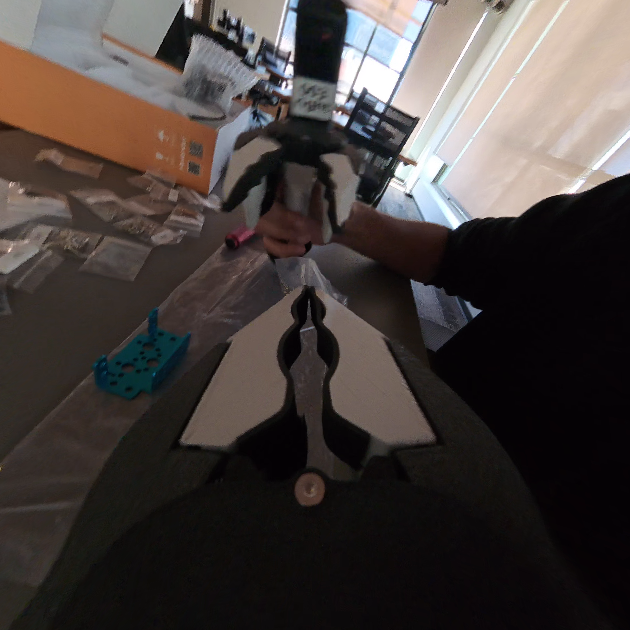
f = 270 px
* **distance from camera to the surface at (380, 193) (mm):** 2296
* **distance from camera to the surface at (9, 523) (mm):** 122
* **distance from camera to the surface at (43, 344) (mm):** 179
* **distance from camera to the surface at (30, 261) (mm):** 209
